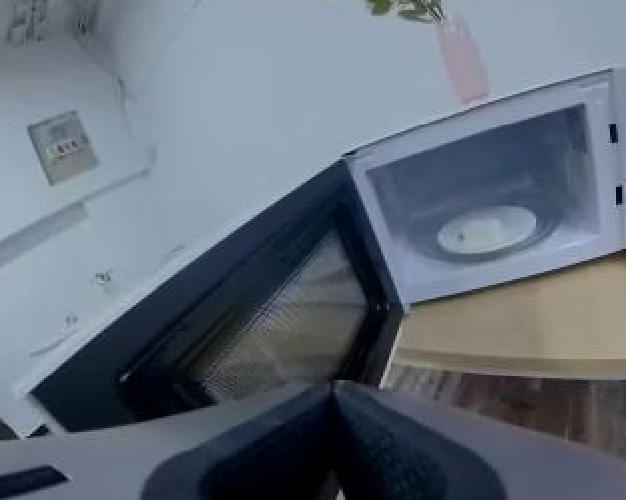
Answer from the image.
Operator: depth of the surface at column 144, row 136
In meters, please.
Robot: approximately 2.514 meters
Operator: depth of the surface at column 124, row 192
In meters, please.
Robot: approximately 2.562 meters
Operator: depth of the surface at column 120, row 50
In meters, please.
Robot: approximately 2.196 meters
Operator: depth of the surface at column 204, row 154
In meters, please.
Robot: approximately 2.095 meters
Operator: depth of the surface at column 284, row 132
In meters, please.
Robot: approximately 1.577 meters
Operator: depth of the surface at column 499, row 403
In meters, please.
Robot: approximately 0.866 meters
